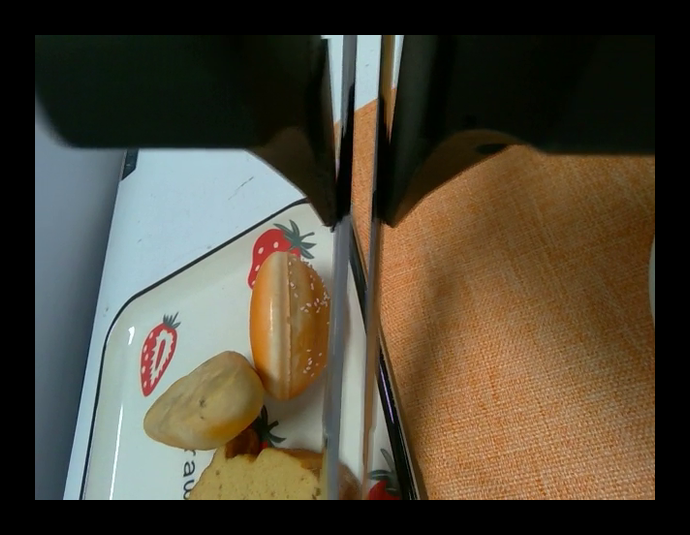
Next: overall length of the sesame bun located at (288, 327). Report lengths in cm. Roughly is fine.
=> About 8 centimetres
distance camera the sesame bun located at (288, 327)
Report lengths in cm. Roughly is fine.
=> About 20 centimetres
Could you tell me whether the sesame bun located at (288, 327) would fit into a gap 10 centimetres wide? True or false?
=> True
